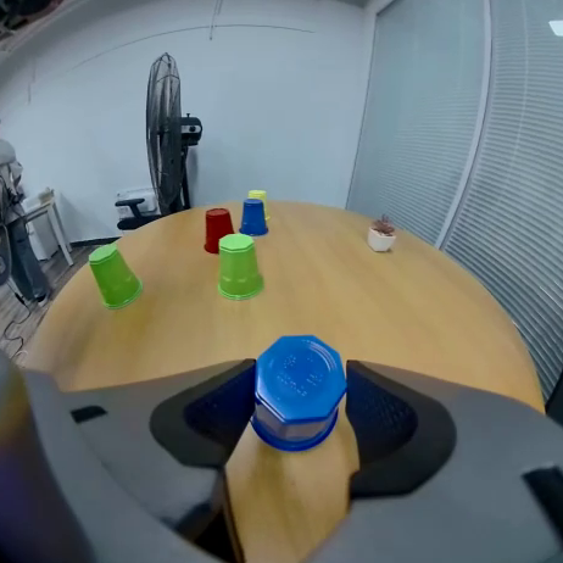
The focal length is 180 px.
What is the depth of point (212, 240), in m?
0.336
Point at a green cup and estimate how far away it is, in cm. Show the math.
Pixel: (240, 277)
Edge pixels: (219, 266), (257, 266)
Span in the image = 257 − 219 = 38 px
Real span ≈ 5.2 cm
Distance from the camera = focal length × real span / span in the image = 180 × 5.2 / 38 = 24.6 cm
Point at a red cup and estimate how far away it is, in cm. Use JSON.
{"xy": [218, 218], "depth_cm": 31.8}
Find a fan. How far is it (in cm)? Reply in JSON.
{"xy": [159, 139], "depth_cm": 66.1}
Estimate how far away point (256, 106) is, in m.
1.261
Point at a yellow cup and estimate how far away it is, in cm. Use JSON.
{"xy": [260, 193], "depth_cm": 48.3}
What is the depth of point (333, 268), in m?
0.352
